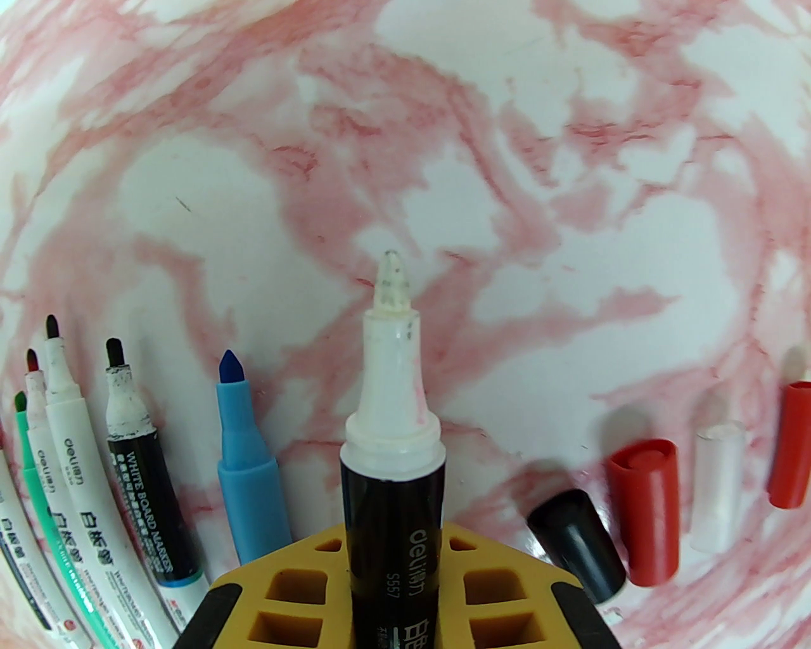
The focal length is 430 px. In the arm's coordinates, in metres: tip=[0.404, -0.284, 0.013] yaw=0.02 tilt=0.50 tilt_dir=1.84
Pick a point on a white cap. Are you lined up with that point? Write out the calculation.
White cap: pixel (722, 442)
Where the gripper would land: (374, 515)
Offset right in the picture: about 0.090 m
Offset up in the picture: about 0.016 m
Picture right, in the arm's axes = (cos(yaw), sin(yaw)) = (cos(0.02), sin(0.02)) = (1.000, 0.020)
Picture up, in the arm's axes = (-sin(yaw), cos(yaw)) = (-0.020, 1.000)
Move = offset right * picture right + offset up * picture up = 0.090 * (1.000, 0.020) + 0.016 * (-0.020, 1.000) = (0.090, 0.018) m
New position = tip + move = (0.404, -0.284) + (0.090, 0.018) = (0.494, -0.266) m
Length of the move = sqrt(0.090^2 + 0.018^2) = 0.092 m
Lined up (within 0.02 m)? 0.092 >= 0.02, so no
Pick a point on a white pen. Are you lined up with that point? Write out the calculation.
White pen: pixel (68, 417)
Where the gripper would land: (374, 515)
Offset right in the picture: about -0.088 m
Offset up in the picture: about 0.020 m
Picture right, in the arm's axes = (cos(yaw), sin(yaw)) = (cos(0.02), sin(0.02)) = (1.000, 0.020)
Picture up, in the arm's axes = (-sin(yaw), cos(yaw)) = (-0.020, 1.000)
Move = offset right * picture right + offset up * picture up = -0.088 * (1.000, 0.020) + 0.020 * (-0.020, 1.000) = (-0.088, 0.018) m
New position = tip + move = (0.404, -0.284) + (-0.088, 0.018) = (0.316, -0.266) m
Length of the move = sqrt((-0.088)^2 + 0.018^2) = 0.090 m
Lined up (within 0.02 m)? 0.090 >= 0.02, so no
